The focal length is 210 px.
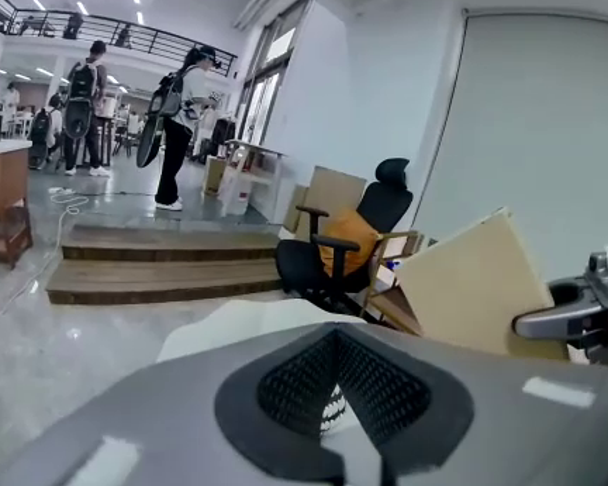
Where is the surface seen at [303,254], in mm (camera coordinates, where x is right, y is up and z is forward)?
(-6, -71, 1338)

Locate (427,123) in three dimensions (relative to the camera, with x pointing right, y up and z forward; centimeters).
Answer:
(76.6, 76.2, 107.7)

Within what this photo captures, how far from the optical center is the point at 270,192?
2250mm

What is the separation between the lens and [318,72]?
1.99 meters

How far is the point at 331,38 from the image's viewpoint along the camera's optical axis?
5.938 feet

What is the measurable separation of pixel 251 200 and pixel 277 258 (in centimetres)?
167.8

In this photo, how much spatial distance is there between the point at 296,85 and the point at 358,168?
69.21 inches

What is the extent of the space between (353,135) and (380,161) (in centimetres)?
39.3

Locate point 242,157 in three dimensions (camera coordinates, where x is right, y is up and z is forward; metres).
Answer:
(-0.588, 0.786, 1.890)

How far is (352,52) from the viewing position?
1.56 meters

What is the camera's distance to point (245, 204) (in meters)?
2.34

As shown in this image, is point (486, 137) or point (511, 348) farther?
point (486, 137)

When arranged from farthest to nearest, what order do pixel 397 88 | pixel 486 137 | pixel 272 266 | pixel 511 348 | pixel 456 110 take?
pixel 272 266, pixel 397 88, pixel 456 110, pixel 486 137, pixel 511 348

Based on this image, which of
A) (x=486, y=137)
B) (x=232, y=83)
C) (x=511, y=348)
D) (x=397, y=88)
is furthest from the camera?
(x=232, y=83)

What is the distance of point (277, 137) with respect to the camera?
8.821ft

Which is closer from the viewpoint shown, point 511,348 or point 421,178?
point 511,348

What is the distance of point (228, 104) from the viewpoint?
5.18m

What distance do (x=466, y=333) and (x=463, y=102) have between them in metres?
1.60

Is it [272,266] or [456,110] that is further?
[272,266]

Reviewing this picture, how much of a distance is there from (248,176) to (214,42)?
5.36 metres

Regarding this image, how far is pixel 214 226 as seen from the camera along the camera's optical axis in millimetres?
1940

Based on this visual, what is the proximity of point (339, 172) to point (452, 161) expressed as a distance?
88.2cm

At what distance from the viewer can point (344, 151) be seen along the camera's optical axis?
5.530ft
